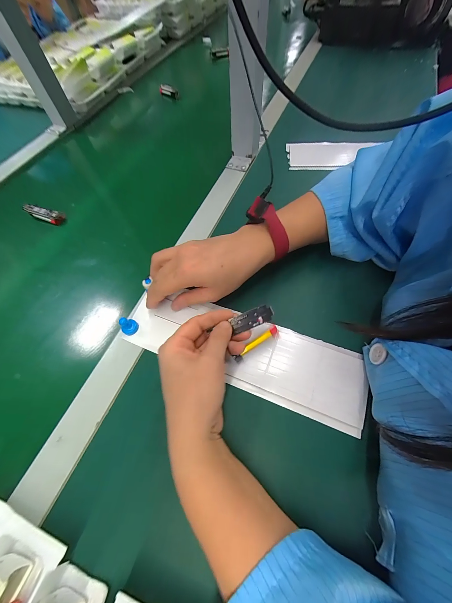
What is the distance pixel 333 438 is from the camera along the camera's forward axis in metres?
0.211

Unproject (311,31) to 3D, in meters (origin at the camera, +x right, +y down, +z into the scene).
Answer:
(0.300, -0.953, 0.801)

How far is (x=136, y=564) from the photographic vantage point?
0.607ft

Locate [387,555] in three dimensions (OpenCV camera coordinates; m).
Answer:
(0.108, 0.170, 0.152)

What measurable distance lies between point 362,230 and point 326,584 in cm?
29.3

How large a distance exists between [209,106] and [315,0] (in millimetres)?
444

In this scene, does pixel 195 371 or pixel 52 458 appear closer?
pixel 195 371

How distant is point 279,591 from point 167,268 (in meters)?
0.246

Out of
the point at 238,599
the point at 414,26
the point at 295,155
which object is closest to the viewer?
the point at 238,599

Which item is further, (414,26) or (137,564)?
(414,26)

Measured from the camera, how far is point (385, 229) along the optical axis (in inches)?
9.25

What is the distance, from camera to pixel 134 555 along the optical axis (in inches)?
7.47

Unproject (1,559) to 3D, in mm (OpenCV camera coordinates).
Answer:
(-170, 195, 172)

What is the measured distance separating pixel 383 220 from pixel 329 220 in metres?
0.052

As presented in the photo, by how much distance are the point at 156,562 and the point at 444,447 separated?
9.15 inches

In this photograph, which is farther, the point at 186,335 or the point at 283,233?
the point at 283,233

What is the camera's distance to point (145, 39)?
26.95 inches

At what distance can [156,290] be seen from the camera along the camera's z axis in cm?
24.5

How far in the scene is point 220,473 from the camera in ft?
0.519

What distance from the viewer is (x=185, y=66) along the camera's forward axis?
746 millimetres

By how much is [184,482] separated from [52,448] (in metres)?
0.153

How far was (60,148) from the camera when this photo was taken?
73.2cm

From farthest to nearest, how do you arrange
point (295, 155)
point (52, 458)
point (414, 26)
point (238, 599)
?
point (414, 26)
point (295, 155)
point (52, 458)
point (238, 599)
